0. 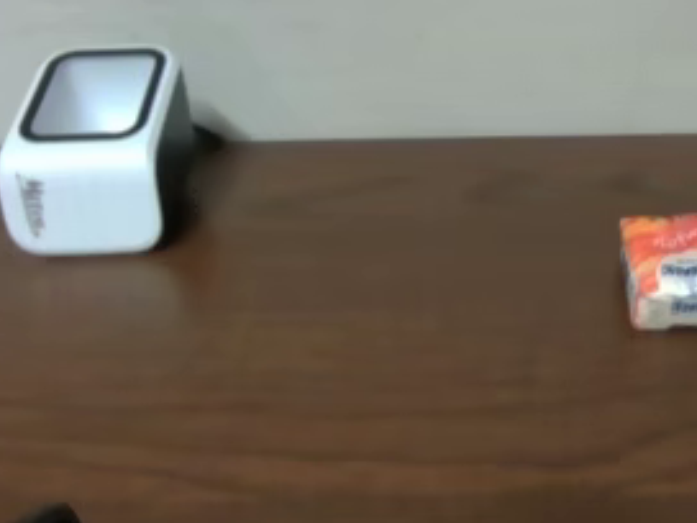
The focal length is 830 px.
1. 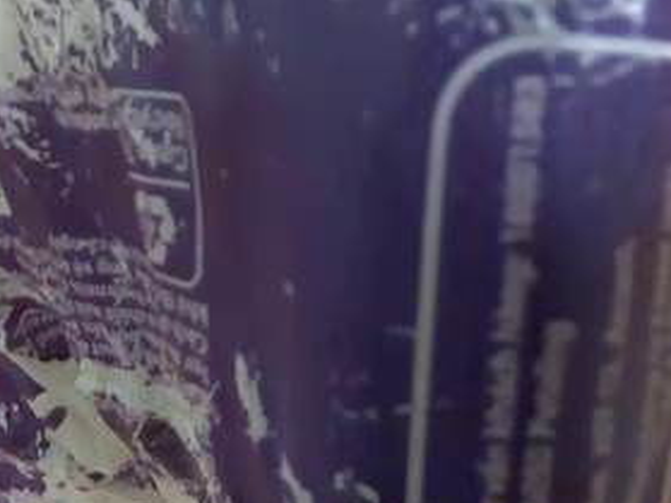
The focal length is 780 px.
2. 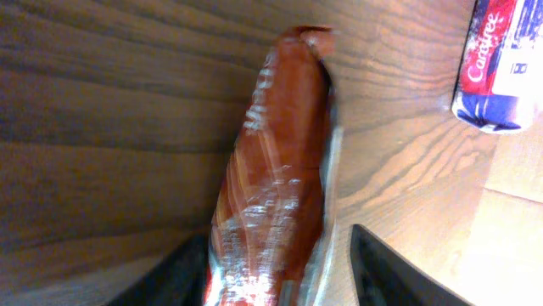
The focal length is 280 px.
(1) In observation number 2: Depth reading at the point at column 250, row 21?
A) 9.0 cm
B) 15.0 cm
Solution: A
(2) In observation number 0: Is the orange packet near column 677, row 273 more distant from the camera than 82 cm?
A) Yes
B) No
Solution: B
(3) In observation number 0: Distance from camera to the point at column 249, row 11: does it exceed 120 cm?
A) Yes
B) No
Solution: B
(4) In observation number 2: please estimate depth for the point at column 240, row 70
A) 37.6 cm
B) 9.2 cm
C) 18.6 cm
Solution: B
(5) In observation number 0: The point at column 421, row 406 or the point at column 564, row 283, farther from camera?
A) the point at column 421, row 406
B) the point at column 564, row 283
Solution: B
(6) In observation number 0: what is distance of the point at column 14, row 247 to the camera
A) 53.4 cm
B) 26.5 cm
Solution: A
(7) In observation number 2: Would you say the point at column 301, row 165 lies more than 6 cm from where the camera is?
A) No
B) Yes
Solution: B
